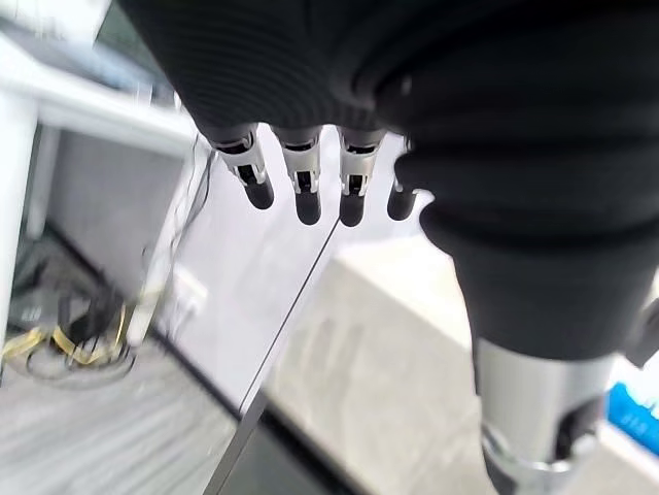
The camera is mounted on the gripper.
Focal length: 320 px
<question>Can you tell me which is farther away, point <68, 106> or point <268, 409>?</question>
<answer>Point <68, 106></answer>
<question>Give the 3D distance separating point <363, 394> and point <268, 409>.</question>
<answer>12.8cm</answer>
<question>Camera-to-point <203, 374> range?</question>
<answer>102.1cm</answer>
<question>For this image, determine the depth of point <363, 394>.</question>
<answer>32.8cm</answer>
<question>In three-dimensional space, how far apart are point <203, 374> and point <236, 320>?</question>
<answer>23.0cm</answer>
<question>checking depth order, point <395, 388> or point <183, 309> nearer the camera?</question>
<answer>Point <395, 388></answer>
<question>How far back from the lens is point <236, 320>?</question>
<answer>95.3cm</answer>
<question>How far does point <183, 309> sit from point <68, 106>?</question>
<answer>61.3cm</answer>
